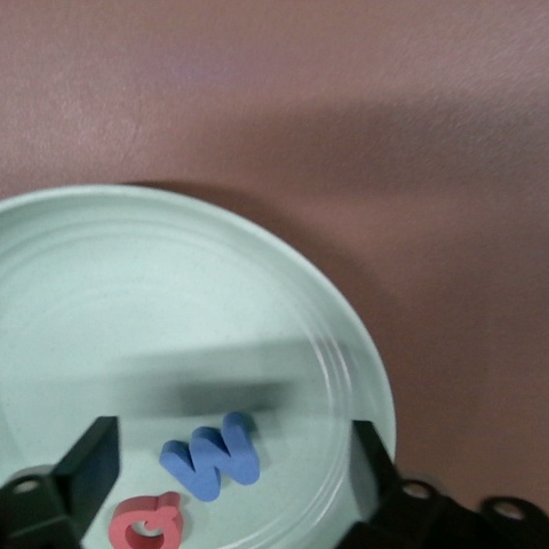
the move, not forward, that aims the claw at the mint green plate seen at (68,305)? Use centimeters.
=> The move is 6.7 centimeters left and 5.1 centimeters up.
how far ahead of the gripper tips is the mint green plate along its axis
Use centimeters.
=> Something like 1.4 centimeters.
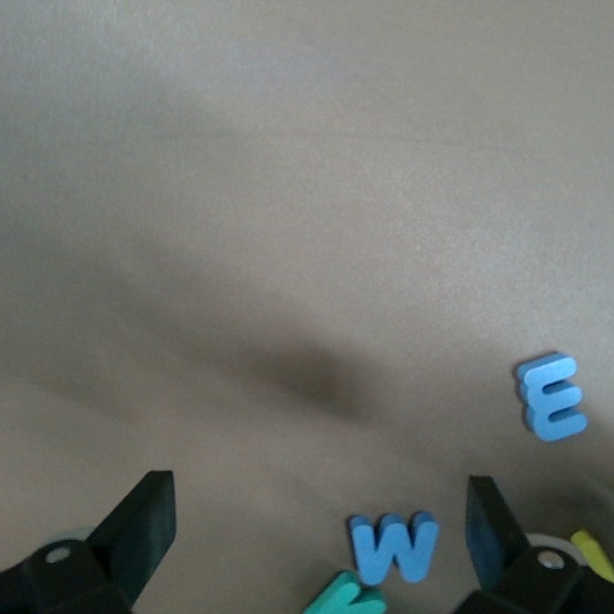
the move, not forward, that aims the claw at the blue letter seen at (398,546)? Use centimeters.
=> The move is 3.1 centimeters right and 4.9 centimeters down.
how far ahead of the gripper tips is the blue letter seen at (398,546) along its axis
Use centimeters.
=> Something like 5.5 centimeters.
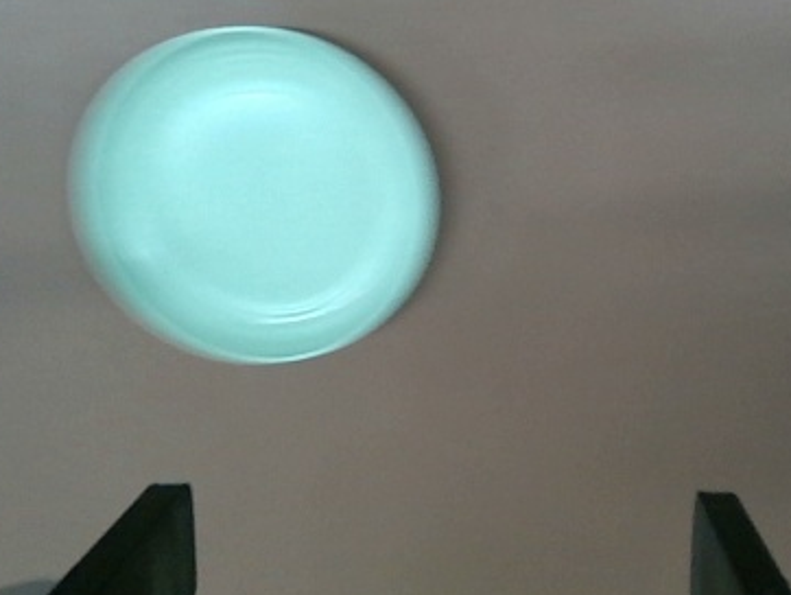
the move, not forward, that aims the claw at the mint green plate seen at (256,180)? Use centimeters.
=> The move is 13.6 centimeters left and 5.1 centimeters up.
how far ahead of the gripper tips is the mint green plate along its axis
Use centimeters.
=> Something like 35.2 centimeters.
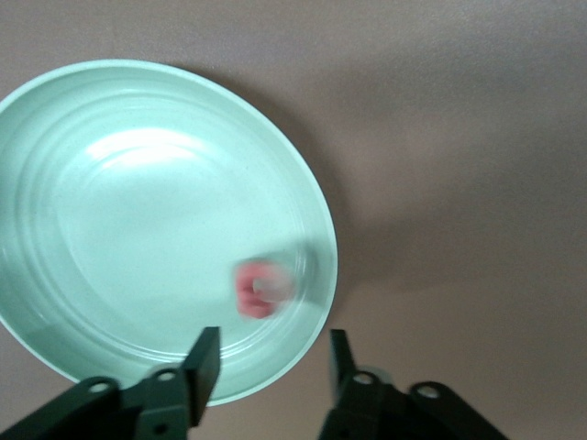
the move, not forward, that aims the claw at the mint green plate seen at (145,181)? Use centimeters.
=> The move is 7.4 centimeters left and 8.3 centimeters up.
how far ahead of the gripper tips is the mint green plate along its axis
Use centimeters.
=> Something like 4.1 centimeters.
